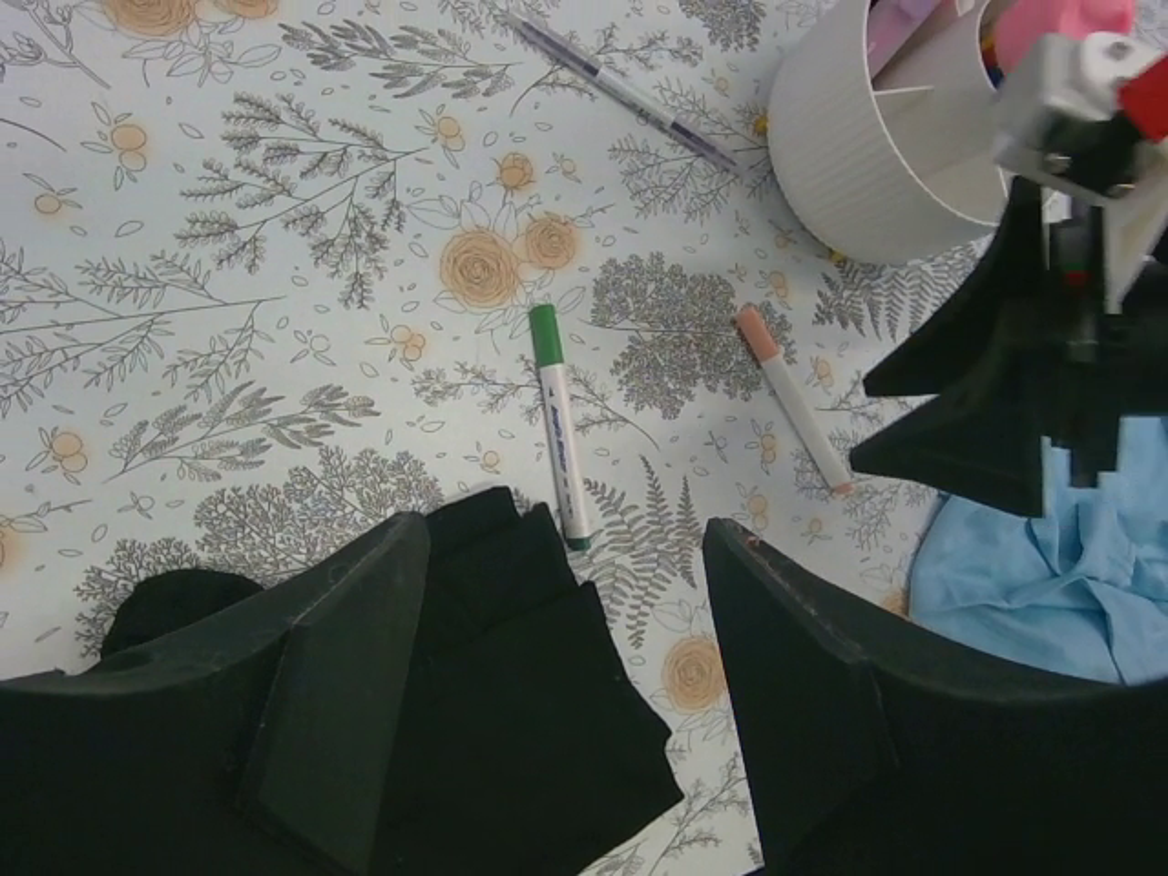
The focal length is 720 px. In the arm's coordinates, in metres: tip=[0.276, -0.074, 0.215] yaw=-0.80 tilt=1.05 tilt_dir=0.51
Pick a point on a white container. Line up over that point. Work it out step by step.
White container: pixel (895, 183)
Going straight down, the gripper lands at: (398, 528)
Offset right in the image ~ 0.215 m
Offset up in the image ~ 0.165 m
Image right, in the arm's axes = (cos(yaw), sin(yaw)) = (cos(-0.80), sin(-0.80)) = (0.697, -0.717)
Image up, in the arm's axes = (-sin(yaw), cos(yaw)) = (0.717, 0.697)
Move = offset right * image right + offset up * image up = 0.215 * (0.697, -0.717) + 0.165 * (0.717, 0.697) = (0.268, -0.039) m
New position = tip + move = (0.276, -0.074) + (0.268, -0.039) = (0.544, -0.113) m
Length of the move = sqrt(0.268**2 + (-0.039)**2) = 0.271 m
Lined up already (within 0.02 m)? 0.271 >= 0.02, so no
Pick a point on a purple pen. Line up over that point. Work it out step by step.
Purple pen: pixel (541, 37)
Going straight down, the gripper lands at: (398, 528)
Offset right in the image ~ 0.062 m
Offset up in the image ~ 0.252 m
Image right, in the arm's axes = (cos(yaw), sin(yaw)) = (cos(-0.80), sin(-0.80)) = (0.697, -0.717)
Image up, in the arm's axes = (-sin(yaw), cos(yaw)) = (0.717, 0.697)
Move = offset right * image right + offset up * image up = 0.062 * (0.697, -0.717) + 0.252 * (0.717, 0.697) = (0.224, 0.131) m
New position = tip + move = (0.276, -0.074) + (0.224, 0.131) = (0.500, 0.057) m
Length of the move = sqrt(0.224**2 + 0.131**2) = 0.259 m
Lined up already (within 0.02 m)? 0.259 >= 0.02, so no
